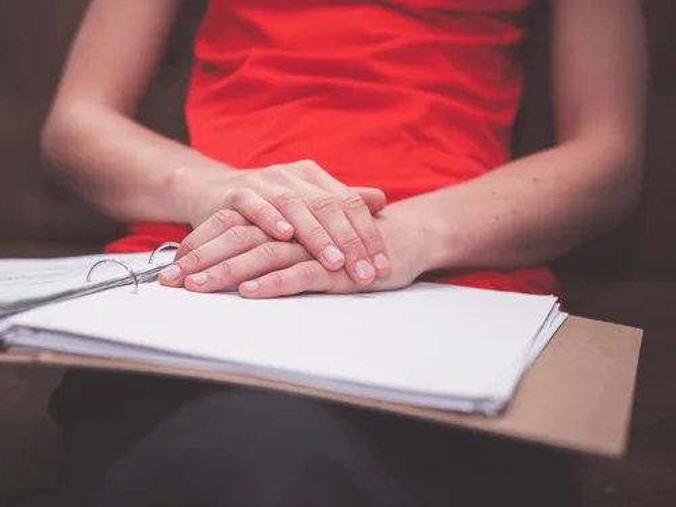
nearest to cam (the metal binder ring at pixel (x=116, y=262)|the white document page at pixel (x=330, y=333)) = white document page
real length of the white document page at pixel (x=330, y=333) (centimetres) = 28
